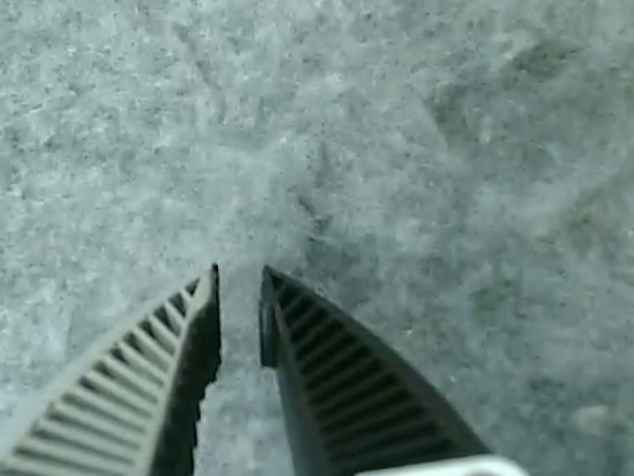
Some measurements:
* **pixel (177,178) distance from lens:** 0.140 metres.
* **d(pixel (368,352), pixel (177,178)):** 0.060 metres.
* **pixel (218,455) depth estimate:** 0.138 metres.
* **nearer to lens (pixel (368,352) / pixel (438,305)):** Pixel (368,352).
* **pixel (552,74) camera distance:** 0.145 metres.
